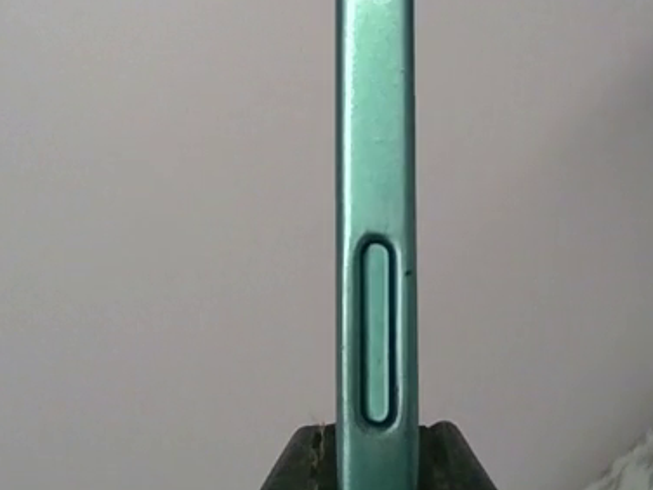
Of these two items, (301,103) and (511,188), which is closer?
(301,103)

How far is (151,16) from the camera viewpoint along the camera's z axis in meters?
0.390

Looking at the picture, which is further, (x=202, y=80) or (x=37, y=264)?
(x=37, y=264)

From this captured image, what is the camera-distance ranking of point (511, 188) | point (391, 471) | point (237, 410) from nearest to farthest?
point (391, 471), point (511, 188), point (237, 410)

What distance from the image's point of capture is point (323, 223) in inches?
17.20

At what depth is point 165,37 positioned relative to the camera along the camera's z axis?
0.394 m

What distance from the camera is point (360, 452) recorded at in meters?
0.082

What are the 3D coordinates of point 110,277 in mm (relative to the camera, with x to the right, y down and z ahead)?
(-124, 18, 443)

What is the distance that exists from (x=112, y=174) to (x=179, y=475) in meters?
0.203

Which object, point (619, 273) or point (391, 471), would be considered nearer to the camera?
point (391, 471)

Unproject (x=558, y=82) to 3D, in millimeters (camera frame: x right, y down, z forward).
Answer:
(131, -92, 414)

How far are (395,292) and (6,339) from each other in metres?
0.423

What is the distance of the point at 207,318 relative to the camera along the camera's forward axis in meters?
0.457

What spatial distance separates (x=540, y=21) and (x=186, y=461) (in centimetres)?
34.5

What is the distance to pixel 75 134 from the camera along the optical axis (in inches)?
16.19

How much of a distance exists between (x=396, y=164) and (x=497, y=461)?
1.526ft

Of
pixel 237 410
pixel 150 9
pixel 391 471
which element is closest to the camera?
pixel 391 471

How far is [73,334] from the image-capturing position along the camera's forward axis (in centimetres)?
45.6

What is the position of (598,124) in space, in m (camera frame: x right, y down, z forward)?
(0.158, -0.070, 0.424)

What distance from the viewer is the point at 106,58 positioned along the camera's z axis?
1.302 ft

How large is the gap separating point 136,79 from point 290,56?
83 millimetres

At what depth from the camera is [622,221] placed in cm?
44.9
